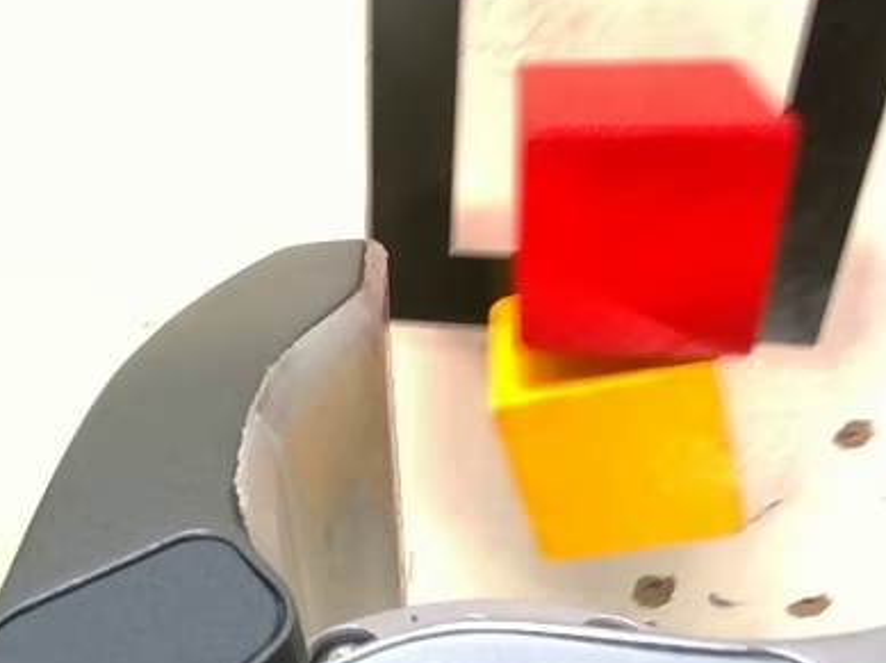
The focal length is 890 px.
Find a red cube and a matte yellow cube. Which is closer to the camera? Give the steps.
Red cube: at (659, 162), depth ≈ 13.6 cm
Matte yellow cube: at (618, 452), depth ≈ 16.4 cm
Compare the depths: 13.6 < 16.4
Closer: red cube
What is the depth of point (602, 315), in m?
0.15
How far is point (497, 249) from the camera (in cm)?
18.9
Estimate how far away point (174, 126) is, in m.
0.18
